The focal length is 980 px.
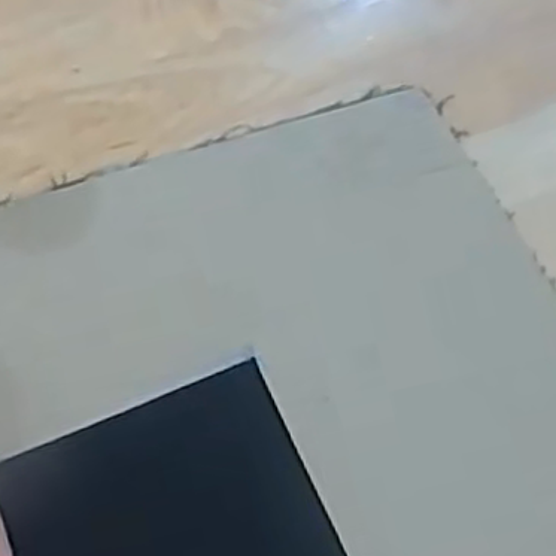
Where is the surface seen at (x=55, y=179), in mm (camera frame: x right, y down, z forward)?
(-100, -45, 434)

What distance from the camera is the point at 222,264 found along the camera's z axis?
1.372 ft

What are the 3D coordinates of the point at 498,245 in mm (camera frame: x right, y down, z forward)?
(98, -15, 436)

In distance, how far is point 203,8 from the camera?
18.76 inches

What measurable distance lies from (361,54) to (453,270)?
0.120 m

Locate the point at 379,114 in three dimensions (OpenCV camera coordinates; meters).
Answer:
(0.048, -0.078, 0.460)

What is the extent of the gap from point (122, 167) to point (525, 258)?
0.184m

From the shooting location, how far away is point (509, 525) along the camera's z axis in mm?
387

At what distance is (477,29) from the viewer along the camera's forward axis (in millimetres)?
484

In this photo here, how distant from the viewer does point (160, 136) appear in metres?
0.448

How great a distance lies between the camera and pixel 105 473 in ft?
1.259

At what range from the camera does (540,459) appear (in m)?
0.398

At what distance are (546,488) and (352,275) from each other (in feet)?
0.374

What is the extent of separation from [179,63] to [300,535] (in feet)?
0.741

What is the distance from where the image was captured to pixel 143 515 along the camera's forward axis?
1.247ft

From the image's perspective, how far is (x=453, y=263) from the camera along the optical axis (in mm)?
430

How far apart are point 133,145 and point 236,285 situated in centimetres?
8.6
